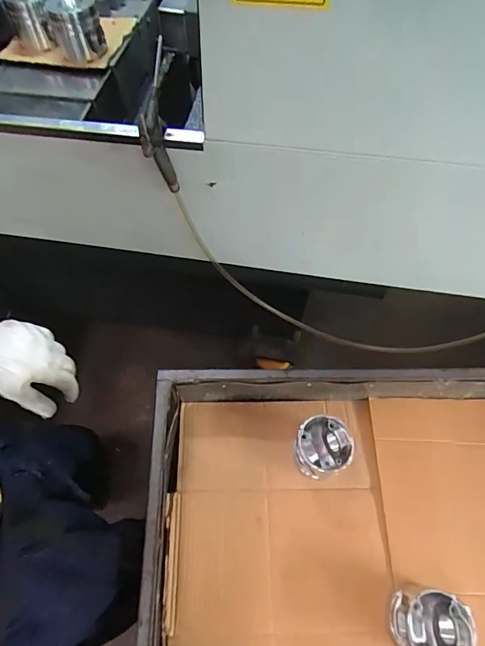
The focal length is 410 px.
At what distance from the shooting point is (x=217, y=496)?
27.79 inches

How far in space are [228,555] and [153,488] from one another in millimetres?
188

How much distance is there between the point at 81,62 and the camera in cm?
81.7

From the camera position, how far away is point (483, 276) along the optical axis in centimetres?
74.5

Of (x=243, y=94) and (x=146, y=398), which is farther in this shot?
(x=146, y=398)

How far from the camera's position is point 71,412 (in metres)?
1.388

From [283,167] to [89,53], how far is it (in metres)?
0.508

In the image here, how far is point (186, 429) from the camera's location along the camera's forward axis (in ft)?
2.501

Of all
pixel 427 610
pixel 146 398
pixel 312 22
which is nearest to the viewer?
pixel 312 22

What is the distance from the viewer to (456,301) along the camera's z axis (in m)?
0.833

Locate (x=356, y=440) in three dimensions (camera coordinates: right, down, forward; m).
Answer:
(0.209, 0.215, 0.747)

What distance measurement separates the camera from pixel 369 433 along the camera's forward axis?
750 millimetres

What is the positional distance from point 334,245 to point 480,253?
0.245m

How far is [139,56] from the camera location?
1.026m

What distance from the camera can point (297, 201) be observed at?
67.4cm

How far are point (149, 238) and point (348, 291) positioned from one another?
0.435 meters

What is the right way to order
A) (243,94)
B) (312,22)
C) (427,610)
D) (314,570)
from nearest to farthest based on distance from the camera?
1. (312,22)
2. (427,610)
3. (314,570)
4. (243,94)

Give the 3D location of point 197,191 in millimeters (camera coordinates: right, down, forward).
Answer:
(-76, -225, 698)

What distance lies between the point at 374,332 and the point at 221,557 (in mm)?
578

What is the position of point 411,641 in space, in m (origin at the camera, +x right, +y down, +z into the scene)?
(0.226, 0.427, 0.542)

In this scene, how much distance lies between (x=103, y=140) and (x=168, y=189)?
122 mm

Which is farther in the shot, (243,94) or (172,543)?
(243,94)

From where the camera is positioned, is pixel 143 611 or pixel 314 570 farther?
pixel 314 570
